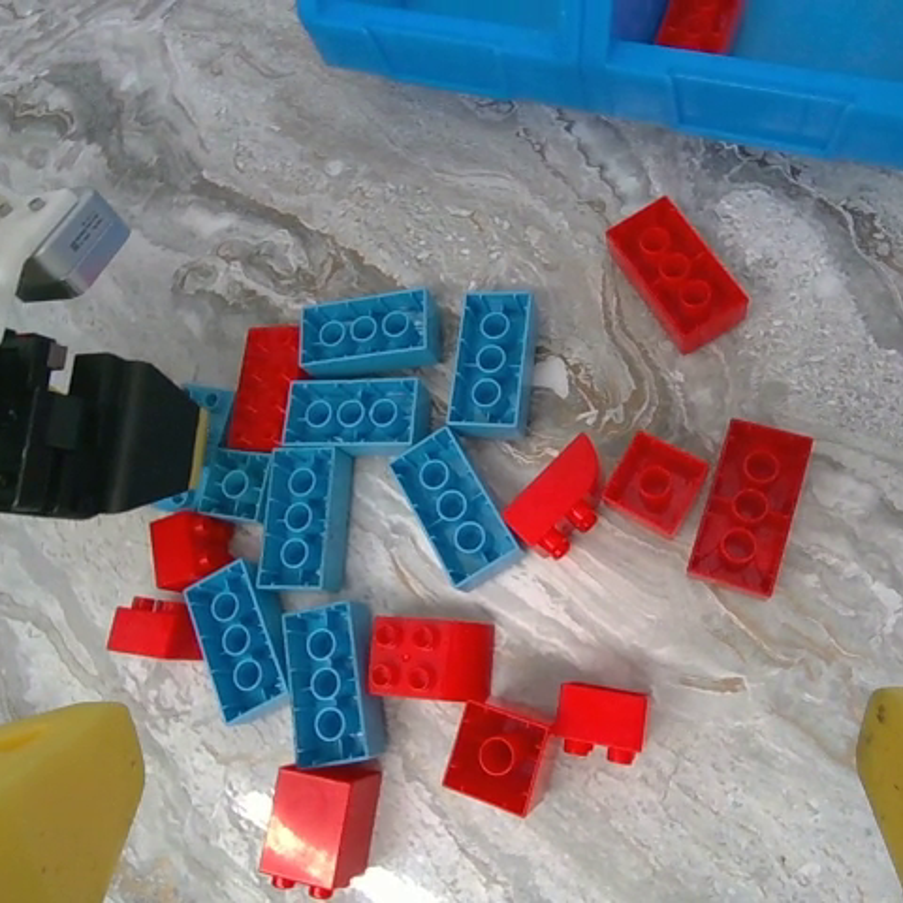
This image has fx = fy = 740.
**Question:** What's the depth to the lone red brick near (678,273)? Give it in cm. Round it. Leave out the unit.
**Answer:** 32

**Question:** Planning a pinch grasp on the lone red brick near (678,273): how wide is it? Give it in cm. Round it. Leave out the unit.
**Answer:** 3

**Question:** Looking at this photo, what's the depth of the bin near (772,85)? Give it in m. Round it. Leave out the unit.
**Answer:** 0.29

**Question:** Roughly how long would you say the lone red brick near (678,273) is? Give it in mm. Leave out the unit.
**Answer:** 67

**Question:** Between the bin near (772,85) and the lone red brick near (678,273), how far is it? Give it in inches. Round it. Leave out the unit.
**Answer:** 3

